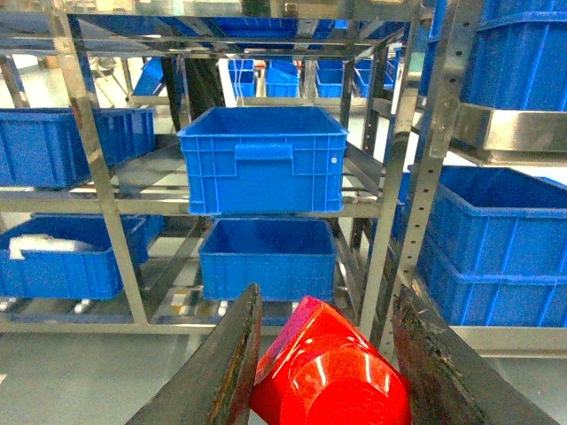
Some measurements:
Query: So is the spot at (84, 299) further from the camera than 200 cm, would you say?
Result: no
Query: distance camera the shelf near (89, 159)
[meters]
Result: 0.759
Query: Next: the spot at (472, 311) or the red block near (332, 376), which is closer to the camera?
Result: red block near (332, 376)
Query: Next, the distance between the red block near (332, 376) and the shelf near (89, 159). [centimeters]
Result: 82.8
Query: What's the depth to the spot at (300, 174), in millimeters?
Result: 690
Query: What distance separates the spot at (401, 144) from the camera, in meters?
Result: 0.760
